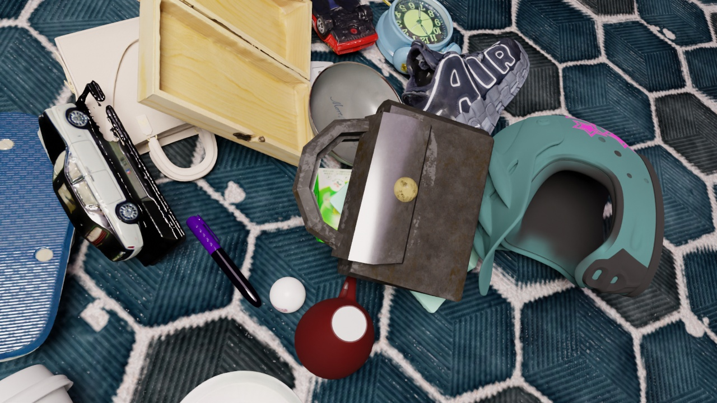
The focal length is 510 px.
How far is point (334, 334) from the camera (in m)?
0.514
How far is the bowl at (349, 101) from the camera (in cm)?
67.9
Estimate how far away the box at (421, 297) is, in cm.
62.8
